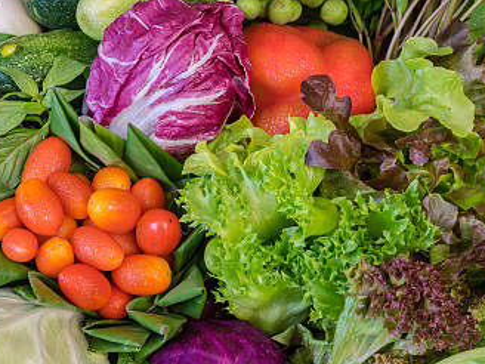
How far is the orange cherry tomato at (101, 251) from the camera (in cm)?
84.5
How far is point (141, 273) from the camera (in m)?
0.854
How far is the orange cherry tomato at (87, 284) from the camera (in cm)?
84.5
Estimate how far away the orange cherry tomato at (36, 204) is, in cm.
83.9
